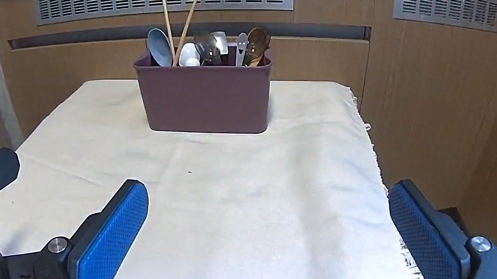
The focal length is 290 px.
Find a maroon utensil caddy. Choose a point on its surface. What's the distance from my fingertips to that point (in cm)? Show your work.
Where the fingertips would meet: at (270, 177), depth ≈ 12.9 cm
Maroon utensil caddy: at (197, 98), depth ≈ 38.5 cm
Ahead = object depth - fingertip depth = 38.5 - 12.9 = 25.6 cm
Right of the fingertips ≈ -9.6 cm
Down from the fingertips ≈ -3.3 cm
Total distance = sqrt(ahead^2 + right^2 + down^2) = sqrt(25.6^2 + (-9.6)^2 + (-3.3)^2) = 27.5 cm
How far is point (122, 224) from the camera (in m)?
0.087
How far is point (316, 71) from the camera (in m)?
0.567
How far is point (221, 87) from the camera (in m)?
0.377
